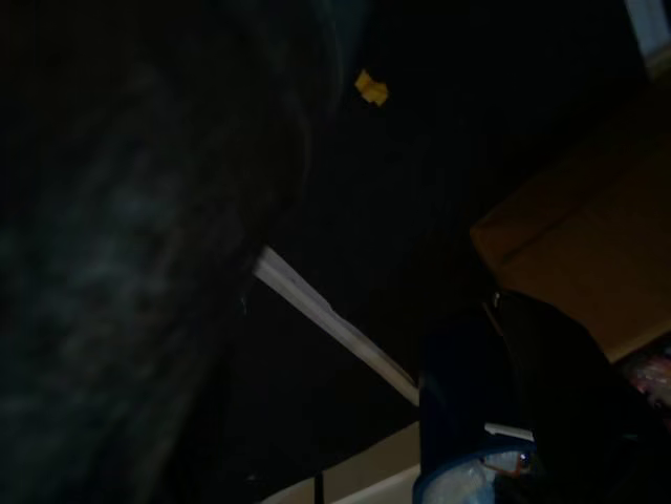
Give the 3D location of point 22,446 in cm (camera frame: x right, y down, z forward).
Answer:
(-6.7, 4.2, 9.0)

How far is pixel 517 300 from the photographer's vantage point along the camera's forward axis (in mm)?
105

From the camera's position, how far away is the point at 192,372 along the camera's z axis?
0.082 meters

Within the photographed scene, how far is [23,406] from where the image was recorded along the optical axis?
9.2 centimetres

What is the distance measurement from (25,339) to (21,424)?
18mm

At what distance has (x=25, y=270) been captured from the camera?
0.094m

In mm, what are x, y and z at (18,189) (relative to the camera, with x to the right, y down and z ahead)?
(-69, -12, 92)

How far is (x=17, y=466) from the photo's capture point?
8.9 cm

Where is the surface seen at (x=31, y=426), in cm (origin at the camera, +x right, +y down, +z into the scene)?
(-6.6, 3.9, 9.2)

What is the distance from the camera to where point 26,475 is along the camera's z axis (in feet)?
0.295

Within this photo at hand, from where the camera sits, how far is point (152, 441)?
67mm

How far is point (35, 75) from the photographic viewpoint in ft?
0.305

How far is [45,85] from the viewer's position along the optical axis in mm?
94
